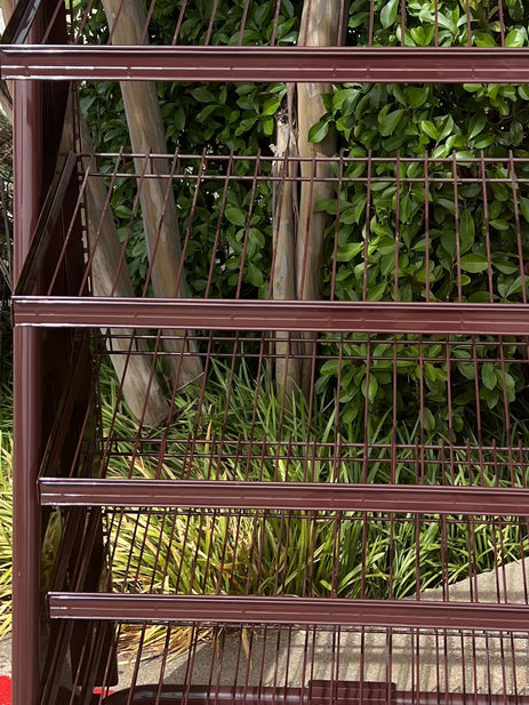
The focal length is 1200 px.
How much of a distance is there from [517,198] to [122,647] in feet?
4.99

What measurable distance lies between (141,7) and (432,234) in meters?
1.10

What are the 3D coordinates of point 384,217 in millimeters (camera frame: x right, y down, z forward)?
(348, -391, 3472)

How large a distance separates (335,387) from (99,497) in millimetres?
2084

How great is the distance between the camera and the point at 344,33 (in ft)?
10.9

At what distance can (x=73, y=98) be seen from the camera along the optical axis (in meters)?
2.31

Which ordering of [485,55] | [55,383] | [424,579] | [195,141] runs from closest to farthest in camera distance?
1. [485,55]
2. [55,383]
3. [424,579]
4. [195,141]

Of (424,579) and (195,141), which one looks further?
(195,141)

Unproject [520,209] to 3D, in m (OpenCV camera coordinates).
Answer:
(0.71, -0.40, 3.32)

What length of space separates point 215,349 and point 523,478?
1.49 metres

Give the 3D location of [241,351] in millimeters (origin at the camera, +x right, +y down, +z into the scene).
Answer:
(-67, -4, 3590)

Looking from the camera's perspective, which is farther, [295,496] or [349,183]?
[349,183]

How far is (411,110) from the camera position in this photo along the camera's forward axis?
3327 mm

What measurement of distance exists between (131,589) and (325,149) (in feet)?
4.95

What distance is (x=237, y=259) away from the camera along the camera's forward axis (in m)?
4.03

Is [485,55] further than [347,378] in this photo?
No

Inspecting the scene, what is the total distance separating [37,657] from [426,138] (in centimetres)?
189

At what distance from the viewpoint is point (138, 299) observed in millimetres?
1820

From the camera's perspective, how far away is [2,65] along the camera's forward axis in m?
1.81

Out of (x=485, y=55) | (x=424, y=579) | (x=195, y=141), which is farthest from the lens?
(x=195, y=141)

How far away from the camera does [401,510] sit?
6.16 feet

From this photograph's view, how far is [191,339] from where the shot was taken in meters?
3.75

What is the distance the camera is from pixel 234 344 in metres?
3.46
